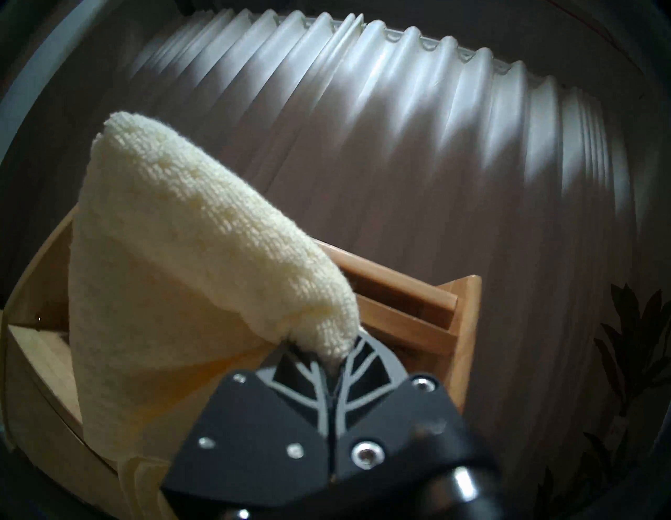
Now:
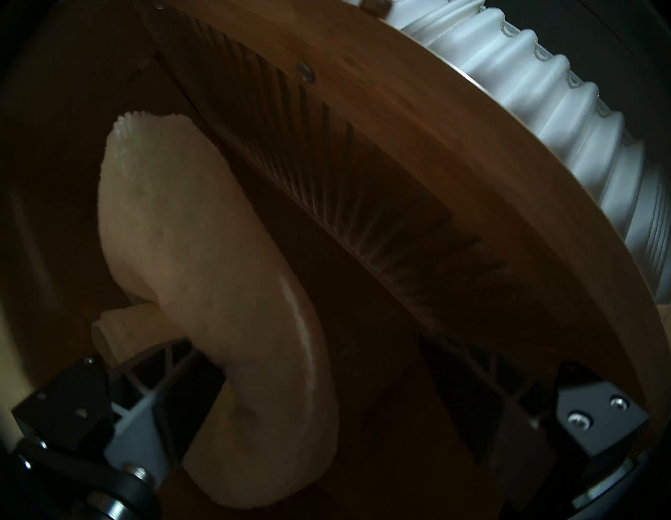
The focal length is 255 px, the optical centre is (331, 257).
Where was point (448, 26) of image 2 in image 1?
[340, 59]
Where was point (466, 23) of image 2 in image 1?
[354, 48]
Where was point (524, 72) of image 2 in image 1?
[417, 71]
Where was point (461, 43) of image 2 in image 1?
[355, 70]
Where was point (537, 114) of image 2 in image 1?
[441, 103]
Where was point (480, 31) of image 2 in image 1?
[368, 49]
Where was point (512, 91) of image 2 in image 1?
[412, 93]
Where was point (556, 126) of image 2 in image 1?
[461, 105]
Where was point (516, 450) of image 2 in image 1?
on the gripper
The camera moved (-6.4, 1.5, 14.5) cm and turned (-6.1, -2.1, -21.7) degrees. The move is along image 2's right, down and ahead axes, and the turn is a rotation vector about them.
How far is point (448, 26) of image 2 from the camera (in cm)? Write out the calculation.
Match in image 1: (340, 59)
Lens distortion: too large to triangulate
Depth by eye ≈ 114.8 cm
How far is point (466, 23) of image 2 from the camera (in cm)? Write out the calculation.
Match in image 1: (354, 48)
Lens distortion: too large to triangulate
Depth by eye ≈ 115.4 cm
